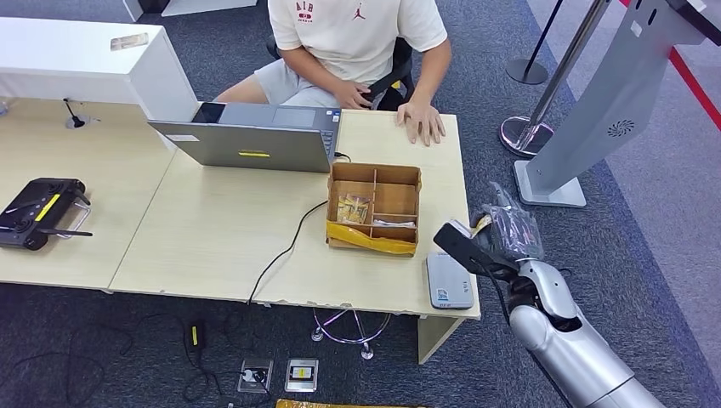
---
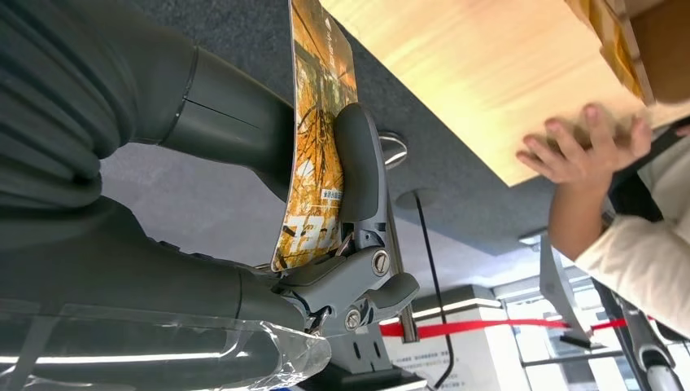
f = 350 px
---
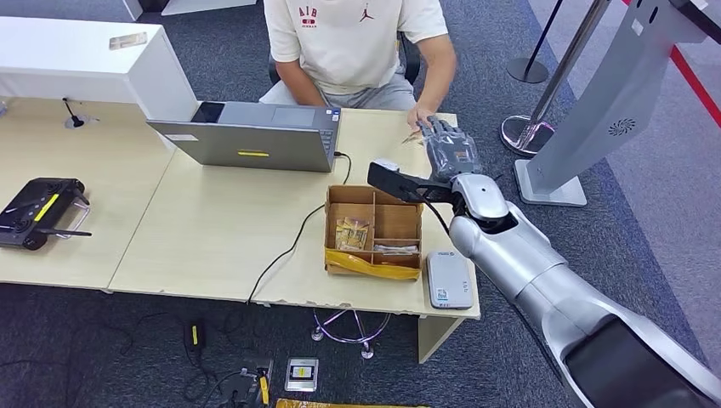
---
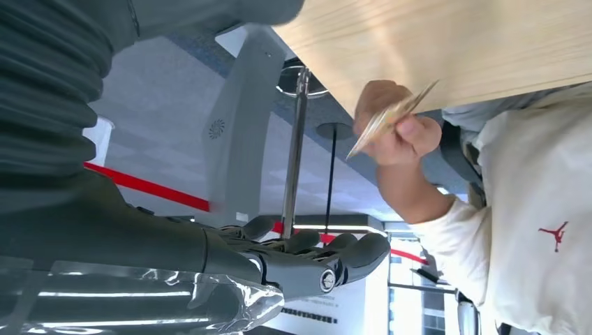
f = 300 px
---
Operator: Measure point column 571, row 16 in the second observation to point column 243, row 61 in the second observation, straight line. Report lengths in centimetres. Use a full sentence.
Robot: Point column 571, row 16 in the second observation and point column 243, row 61 in the second observation sit about 110.6 cm from each other.
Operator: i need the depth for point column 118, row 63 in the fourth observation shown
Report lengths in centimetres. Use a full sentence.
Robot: Along the camera's viewing axis, point column 118, row 63 in the fourth observation shown is 182.2 cm out.
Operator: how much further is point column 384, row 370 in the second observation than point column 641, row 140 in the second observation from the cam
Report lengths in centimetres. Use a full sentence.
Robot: Depth-wise, point column 384, row 370 in the second observation exceeds point column 641, row 140 in the second observation by 64.6 cm.
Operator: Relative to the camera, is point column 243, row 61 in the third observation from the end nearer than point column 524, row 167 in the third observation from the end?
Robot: no
